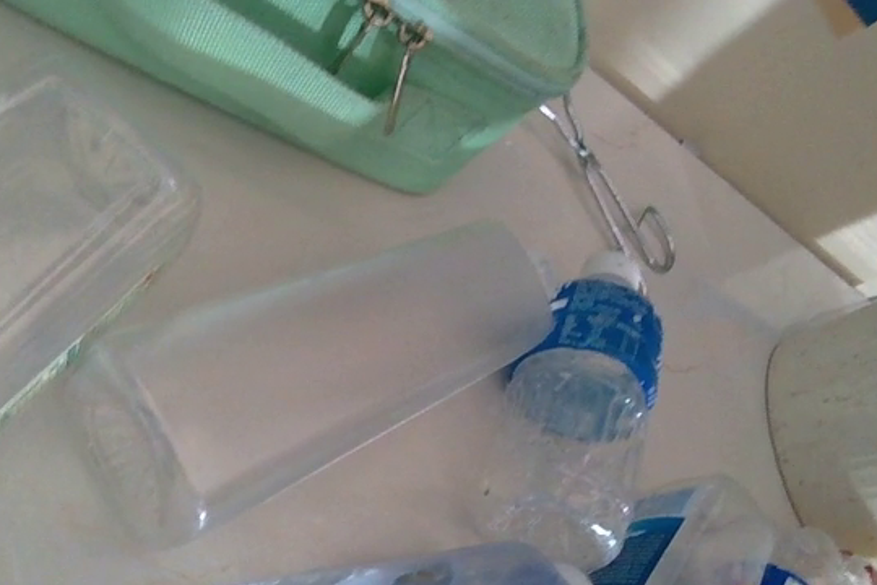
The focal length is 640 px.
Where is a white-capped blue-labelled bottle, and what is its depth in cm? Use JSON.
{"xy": [561, 476], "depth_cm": 23.4}
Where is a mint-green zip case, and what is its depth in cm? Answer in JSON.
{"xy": [260, 57], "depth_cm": 21.5}
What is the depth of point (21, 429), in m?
0.18
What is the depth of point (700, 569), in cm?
26.9
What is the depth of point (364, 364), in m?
0.20
